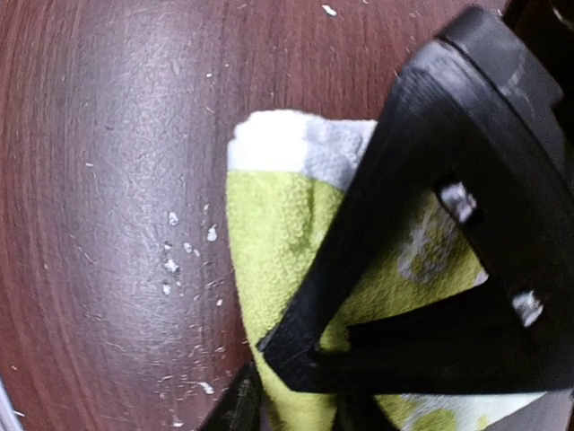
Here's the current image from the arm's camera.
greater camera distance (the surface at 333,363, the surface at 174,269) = the surface at 174,269
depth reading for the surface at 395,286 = 8.8 centimetres
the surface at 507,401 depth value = 9.0 centimetres
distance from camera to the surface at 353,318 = 8.3 centimetres
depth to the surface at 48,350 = 8.8 centimetres
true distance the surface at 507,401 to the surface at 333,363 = 9.8 centimetres
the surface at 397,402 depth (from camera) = 8.7 centimetres
